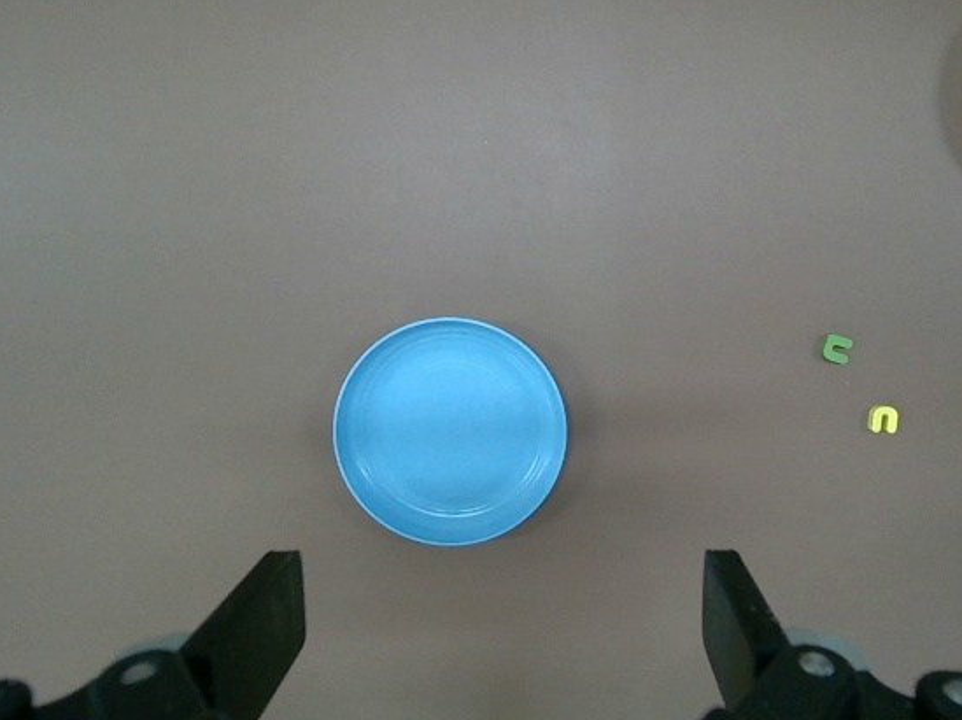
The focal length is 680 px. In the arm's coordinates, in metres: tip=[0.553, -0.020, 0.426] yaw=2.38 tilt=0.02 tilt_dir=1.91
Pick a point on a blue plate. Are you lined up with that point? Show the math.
Blue plate: pixel (449, 431)
Going straight down, the gripper lands at: (526, 329)
Gap right in the picture ≈ -0.070 m
Gap up in the picture ≈ -0.087 m
Picture right, in the arm's axes = (cos(yaw), sin(yaw)) = (cos(2.38), sin(2.38)) = (-0.724, 0.690)
Picture up, in the arm's axes = (-sin(yaw), cos(yaw)) = (-0.690, -0.724)
Move = gap right * picture right + gap up * picture up = -0.070 * (-0.724, 0.690) + (-0.087) * (-0.690, -0.724) = (0.111, 0.015) m
Target = tip + move = (0.553, -0.020) + (0.111, 0.015) = (0.664, -0.005) m
Distance to move = sqrt(0.111^2 + 0.015^2) = 0.112 m
Lined up (within 0.02 m)? 0.112 >= 0.02, so no
